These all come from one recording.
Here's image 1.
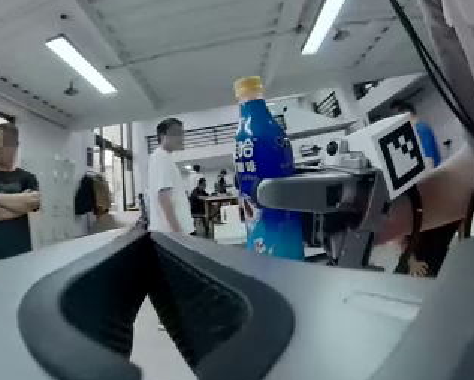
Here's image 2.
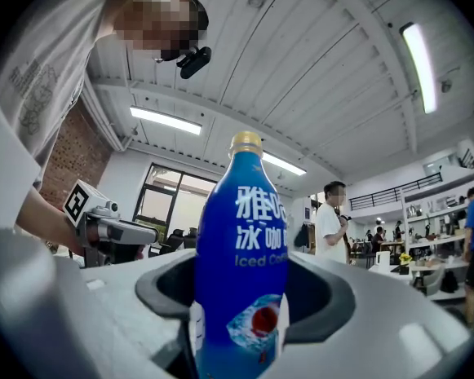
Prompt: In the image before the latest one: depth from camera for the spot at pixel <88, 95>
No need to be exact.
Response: 2.9 m.

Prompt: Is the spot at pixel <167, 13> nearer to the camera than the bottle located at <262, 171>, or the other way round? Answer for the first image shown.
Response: The bottle located at <262, 171>.

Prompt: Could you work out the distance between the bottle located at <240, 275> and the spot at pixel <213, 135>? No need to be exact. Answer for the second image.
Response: 2.6 m.

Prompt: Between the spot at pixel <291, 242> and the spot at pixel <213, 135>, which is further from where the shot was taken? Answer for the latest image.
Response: The spot at pixel <291, 242>.

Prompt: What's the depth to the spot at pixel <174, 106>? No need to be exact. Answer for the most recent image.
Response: 1.7 m.

